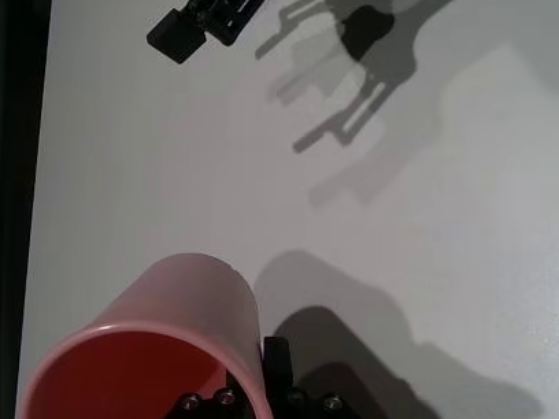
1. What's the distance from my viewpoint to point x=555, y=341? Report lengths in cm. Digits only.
21.4
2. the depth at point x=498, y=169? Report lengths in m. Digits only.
0.246
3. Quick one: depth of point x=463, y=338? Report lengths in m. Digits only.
0.234
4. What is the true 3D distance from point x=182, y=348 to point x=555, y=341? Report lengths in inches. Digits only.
5.6
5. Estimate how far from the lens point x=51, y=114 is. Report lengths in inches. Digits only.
20.2
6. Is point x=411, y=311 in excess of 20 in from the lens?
no
